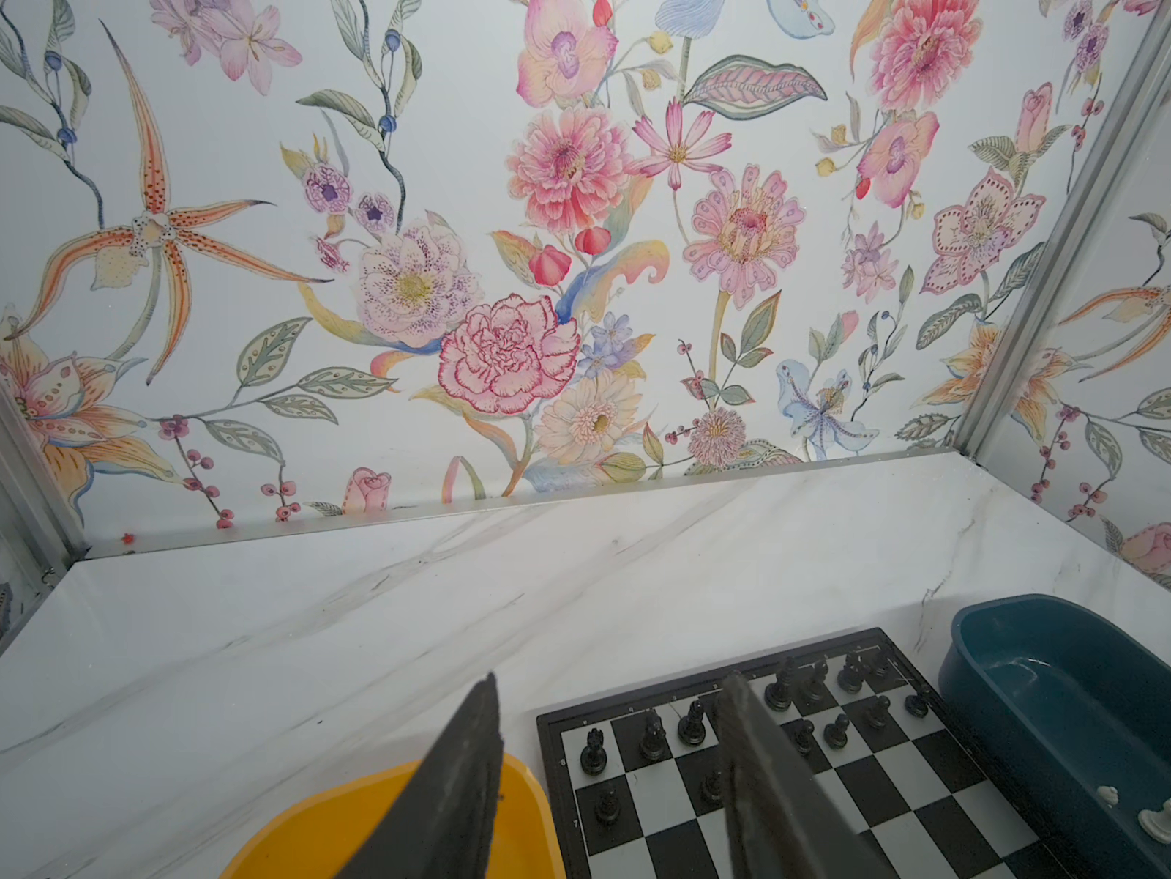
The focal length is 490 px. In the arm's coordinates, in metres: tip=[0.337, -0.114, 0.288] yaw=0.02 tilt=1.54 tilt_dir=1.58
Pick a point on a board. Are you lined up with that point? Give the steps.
Board: at (908, 789)
Going straight down, the gripper lands: below the picture
Error right in the picture ~ 0.232 m
Error up in the picture ~ 0.125 m
Picture right, in the arm's axes = (cos(yaw), sin(yaw)) = (cos(0.02), sin(0.02)) = (1.000, 0.020)
Picture up, in the arm's axes = (-sin(yaw), cos(yaw)) = (-0.020, 1.000)
Move = error right * picture right + error up * picture up = 0.232 * (1.000, 0.020) + 0.125 * (-0.020, 1.000) = (0.230, 0.130) m
Goal = tip + move = (0.337, -0.114) + (0.230, 0.130) = (0.567, 0.016) m
Distance to move = sqrt(0.230**2 + 0.130**2) = 0.264 m
Lined up (within 0.02 m)? 0.264 >= 0.02, so no
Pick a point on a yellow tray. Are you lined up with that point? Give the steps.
Yellow tray: at (308, 840)
Going straight down, the gripper lands: below the picture
Error right in the picture ~ -0.139 m
Error up in the picture ~ 0.078 m
Picture right, in the arm's axes = (cos(yaw), sin(yaw)) = (cos(0.02), sin(0.02)) = (1.000, 0.020)
Picture up, in the arm's axes = (-sin(yaw), cos(yaw)) = (-0.020, 1.000)
Move = error right * picture right + error up * picture up = -0.139 * (1.000, 0.020) + 0.078 * (-0.020, 1.000) = (-0.141, 0.075) m
Goal = tip + move = (0.337, -0.114) + (-0.141, 0.075) = (0.196, -0.039) m
Distance to move = sqrt((-0.141)**2 + 0.075**2) = 0.160 m
Lined up (within 0.02 m)? 0.160 >= 0.02, so no
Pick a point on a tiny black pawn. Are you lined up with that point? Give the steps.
Tiny black pawn: at (835, 730)
Going straight down, the gripper lands: below the picture
Error right in the picture ~ 0.190 m
Error up in the picture ~ 0.157 m
Picture right, in the arm's axes = (cos(yaw), sin(yaw)) = (cos(0.02), sin(0.02)) = (1.000, 0.020)
Picture up, in the arm's axes = (-sin(yaw), cos(yaw)) = (-0.020, 1.000)
Move = error right * picture right + error up * picture up = 0.190 * (1.000, 0.020) + 0.157 * (-0.020, 1.000) = (0.187, 0.161) m
Goal = tip + move = (0.337, -0.114) + (0.187, 0.161) = (0.524, 0.047) m
Distance to move = sqrt(0.187**2 + 0.161**2) = 0.247 m
Lined up (within 0.02 m)? 0.247 >= 0.02, so no
